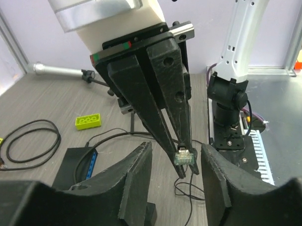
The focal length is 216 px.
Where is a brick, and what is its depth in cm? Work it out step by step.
Location: (88, 120)
Edge pixels: (75, 124), (100, 120)
Span in the image = sqrt((100 - 75)^2 + (124 - 120)^2) = 25 px
Physical span: about 6.8 cm
Depth = focal length * physical span / span in the image = 216 * 6.8 / 25 = 58.8 cm
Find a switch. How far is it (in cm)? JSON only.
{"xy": [70, 169], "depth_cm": 46.4}
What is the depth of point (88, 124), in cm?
58.1
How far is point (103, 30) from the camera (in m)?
0.142
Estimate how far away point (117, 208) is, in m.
0.067
